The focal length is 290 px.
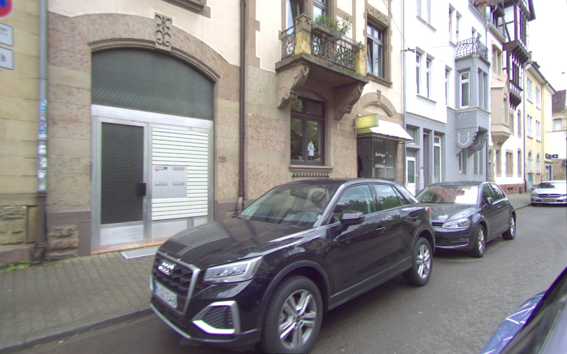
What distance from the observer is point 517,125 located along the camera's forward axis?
25.8m

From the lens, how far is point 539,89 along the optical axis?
107 feet

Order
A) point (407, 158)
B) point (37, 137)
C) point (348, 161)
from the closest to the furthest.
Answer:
1. point (37, 137)
2. point (348, 161)
3. point (407, 158)

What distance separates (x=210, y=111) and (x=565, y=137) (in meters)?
63.1

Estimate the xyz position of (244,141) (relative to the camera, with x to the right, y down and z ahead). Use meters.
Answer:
(-0.88, -0.77, 7.18)

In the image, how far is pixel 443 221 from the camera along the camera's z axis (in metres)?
5.68

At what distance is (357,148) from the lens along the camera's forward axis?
38.3ft

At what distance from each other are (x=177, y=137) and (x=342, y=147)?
5242 millimetres

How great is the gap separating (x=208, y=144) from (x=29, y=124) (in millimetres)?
3214

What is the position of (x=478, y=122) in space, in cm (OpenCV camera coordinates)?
(1077, -266, 1587)

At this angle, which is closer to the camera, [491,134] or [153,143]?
[153,143]

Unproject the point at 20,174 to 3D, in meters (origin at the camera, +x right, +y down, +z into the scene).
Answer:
(-4.08, 0.01, 4.61)

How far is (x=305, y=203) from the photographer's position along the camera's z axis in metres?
4.71

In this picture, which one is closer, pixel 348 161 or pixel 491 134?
pixel 348 161

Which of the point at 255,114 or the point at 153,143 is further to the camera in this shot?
the point at 255,114

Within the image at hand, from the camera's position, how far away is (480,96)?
16.7 m

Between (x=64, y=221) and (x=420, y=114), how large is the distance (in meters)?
13.7

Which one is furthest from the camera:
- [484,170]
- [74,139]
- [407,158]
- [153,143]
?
[484,170]

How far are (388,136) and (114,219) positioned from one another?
8939 millimetres

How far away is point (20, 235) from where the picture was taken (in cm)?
457

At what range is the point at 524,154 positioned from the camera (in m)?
27.4

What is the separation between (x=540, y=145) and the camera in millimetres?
32208

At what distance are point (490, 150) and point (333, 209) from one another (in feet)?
69.8
